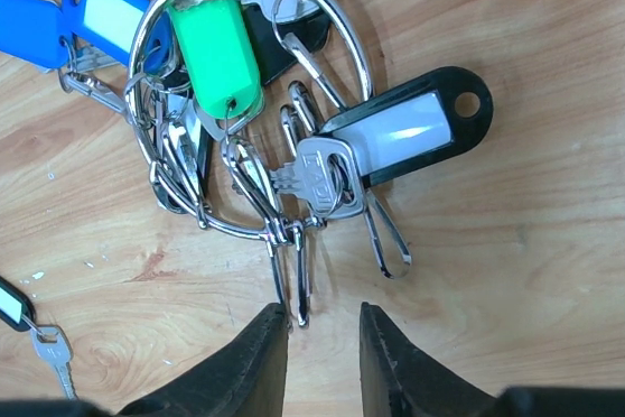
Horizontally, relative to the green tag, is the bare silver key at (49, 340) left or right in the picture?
left
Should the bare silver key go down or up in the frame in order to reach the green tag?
up
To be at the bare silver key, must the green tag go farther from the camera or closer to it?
farther
